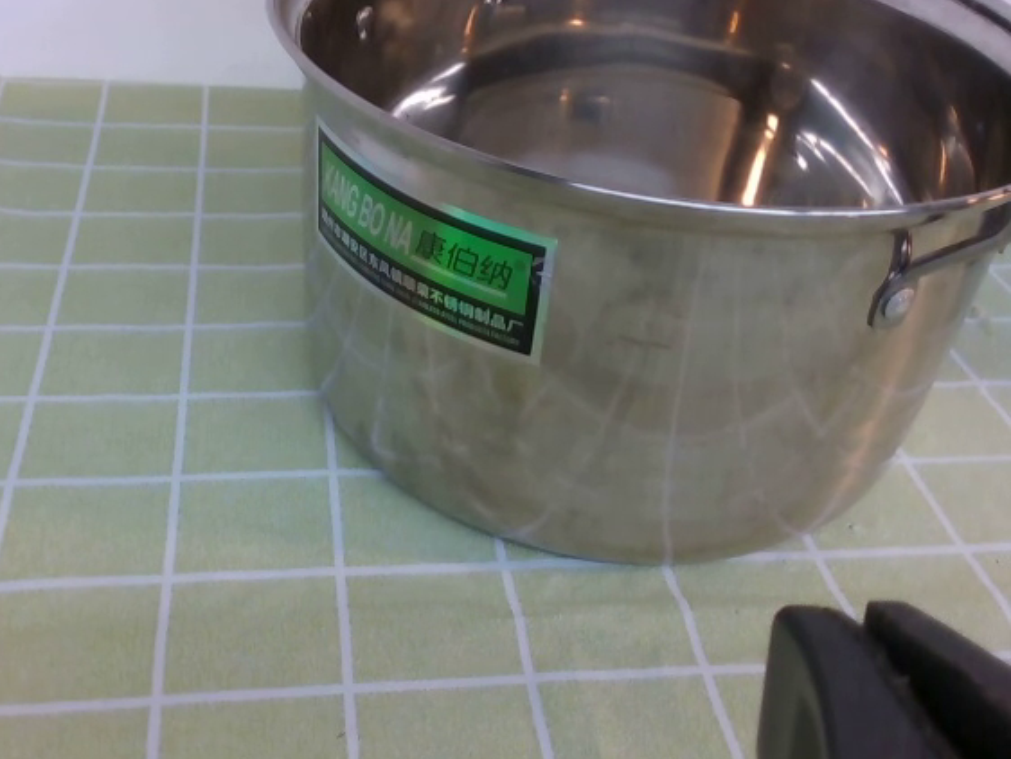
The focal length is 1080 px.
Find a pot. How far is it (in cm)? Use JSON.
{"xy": [652, 288], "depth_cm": 26.3}
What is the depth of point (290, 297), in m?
0.439
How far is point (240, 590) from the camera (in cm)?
32.0
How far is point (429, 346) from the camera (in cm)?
30.6
